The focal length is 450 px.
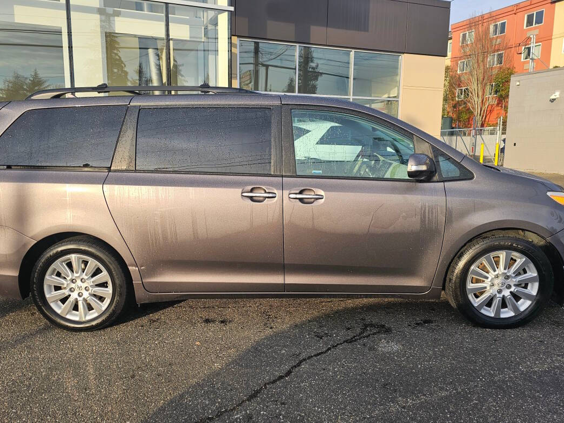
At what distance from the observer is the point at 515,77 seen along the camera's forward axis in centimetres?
2056

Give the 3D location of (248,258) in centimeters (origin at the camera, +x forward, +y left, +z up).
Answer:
(333, 25, -35)

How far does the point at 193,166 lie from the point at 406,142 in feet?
5.36

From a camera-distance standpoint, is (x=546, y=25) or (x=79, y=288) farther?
(x=546, y=25)

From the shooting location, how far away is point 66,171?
3323 mm

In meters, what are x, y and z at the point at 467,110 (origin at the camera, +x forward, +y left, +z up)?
(39.29, -16.10, 8.78)

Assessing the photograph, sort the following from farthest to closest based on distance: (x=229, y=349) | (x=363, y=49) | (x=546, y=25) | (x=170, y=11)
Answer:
(x=546, y=25), (x=363, y=49), (x=170, y=11), (x=229, y=349)

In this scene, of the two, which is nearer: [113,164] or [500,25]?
[113,164]

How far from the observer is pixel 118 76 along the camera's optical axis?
33.8 ft

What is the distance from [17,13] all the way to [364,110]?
30.5 ft

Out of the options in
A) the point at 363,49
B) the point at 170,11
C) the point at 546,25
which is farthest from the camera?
the point at 546,25

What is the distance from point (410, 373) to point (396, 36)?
47.3 feet

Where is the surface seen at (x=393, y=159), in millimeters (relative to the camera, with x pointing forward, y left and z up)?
(3451, -853, 398)

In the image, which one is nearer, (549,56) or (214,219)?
(214,219)

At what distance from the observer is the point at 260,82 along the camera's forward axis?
535 inches

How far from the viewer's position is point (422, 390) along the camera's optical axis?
103 inches

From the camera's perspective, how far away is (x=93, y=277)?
132 inches

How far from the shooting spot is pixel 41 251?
337 cm

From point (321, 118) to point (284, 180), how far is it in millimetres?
586

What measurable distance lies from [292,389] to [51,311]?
6.43 feet

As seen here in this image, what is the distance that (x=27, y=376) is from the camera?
108 inches

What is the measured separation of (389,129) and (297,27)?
1126cm

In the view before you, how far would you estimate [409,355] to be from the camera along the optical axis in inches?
119
